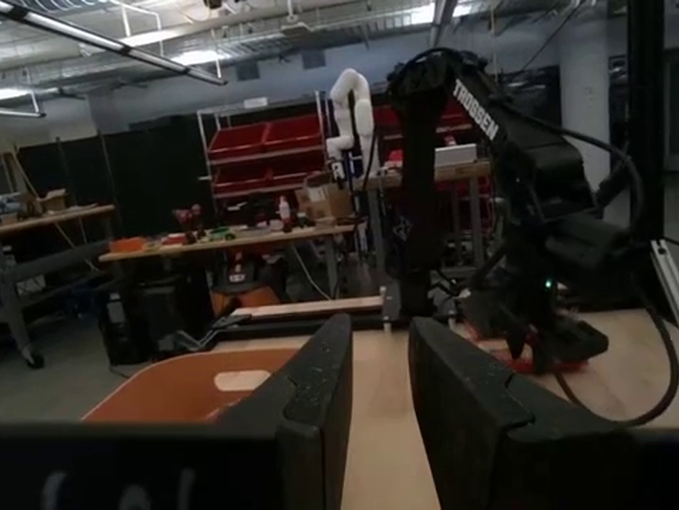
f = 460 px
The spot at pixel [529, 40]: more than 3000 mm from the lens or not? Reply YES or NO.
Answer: YES
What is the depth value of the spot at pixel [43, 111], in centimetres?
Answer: 496.4 cm
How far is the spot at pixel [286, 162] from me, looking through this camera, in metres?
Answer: 3.594 m
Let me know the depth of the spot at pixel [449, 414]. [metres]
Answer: 0.077 m
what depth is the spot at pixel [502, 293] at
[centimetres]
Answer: 52.2 cm
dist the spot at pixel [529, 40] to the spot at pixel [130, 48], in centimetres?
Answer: 402.8 cm
